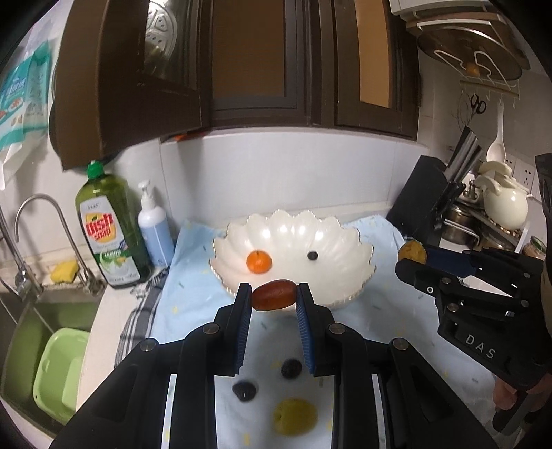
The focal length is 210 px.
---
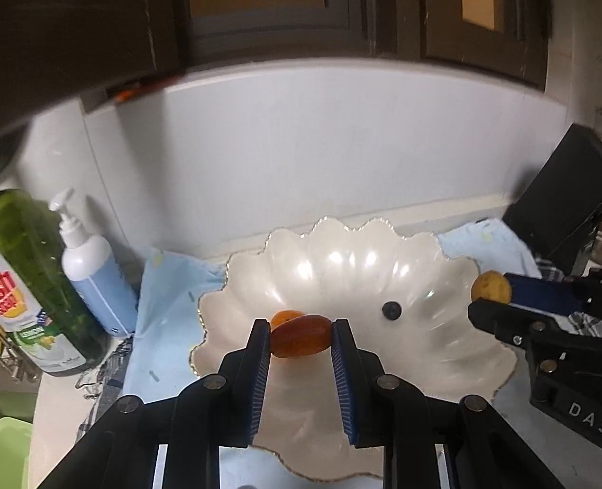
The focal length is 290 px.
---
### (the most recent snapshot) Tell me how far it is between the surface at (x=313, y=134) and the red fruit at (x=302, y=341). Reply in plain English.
Approximately 23.9 cm.

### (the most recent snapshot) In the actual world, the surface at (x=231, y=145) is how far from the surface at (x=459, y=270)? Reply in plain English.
I get 27.3 cm.

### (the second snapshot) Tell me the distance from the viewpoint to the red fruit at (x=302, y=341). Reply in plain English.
Depth: 11.6 cm.

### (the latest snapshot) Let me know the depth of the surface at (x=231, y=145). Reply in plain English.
About 27.8 cm.

